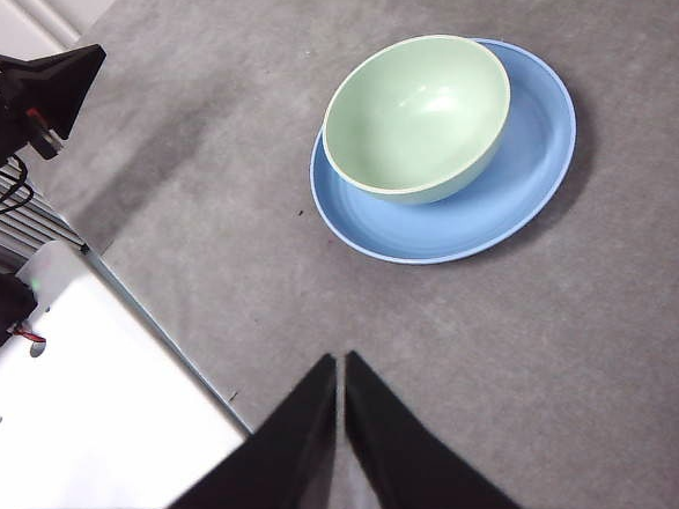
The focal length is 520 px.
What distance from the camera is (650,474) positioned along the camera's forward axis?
0.283 meters

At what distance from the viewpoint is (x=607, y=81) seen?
0.388m

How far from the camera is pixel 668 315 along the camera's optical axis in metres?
0.310

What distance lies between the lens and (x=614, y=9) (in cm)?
41.2

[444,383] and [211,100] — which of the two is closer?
[444,383]

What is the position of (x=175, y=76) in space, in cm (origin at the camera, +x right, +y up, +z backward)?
(-18.7, 20.3, -59.3)

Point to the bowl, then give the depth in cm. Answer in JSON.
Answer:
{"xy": [418, 116], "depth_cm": 41.9}

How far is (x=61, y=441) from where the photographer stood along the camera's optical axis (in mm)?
438

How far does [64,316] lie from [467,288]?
37.8 cm

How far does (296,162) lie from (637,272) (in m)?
0.284

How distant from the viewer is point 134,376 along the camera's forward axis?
1.435 ft

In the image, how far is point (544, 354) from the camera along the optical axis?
12.88 inches

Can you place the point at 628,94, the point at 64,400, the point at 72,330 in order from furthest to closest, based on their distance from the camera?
1. the point at 72,330
2. the point at 64,400
3. the point at 628,94

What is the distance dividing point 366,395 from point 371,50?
453 mm

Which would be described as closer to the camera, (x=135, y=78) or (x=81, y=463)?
(x=81, y=463)

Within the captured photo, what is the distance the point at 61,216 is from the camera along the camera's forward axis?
565 millimetres

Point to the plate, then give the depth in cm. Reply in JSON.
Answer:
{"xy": [524, 176], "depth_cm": 37.6}

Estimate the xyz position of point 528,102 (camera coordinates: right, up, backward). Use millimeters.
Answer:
(145, 117, -401)

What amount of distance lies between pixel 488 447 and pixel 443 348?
6.6 centimetres
